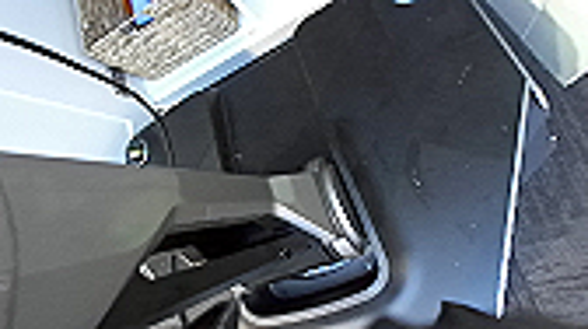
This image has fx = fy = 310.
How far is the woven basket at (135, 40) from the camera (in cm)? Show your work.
Physical span: about 30.9 cm
Edge pixels: (85, 40), (222, 40)
Span in the image = 222 - 85 = 137 px
Distance = focal length * physical span / span in the image = 310 * 30.9 / 137 = 69.9 cm
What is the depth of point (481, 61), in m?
0.362
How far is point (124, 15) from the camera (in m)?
0.765
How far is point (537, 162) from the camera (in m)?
0.383
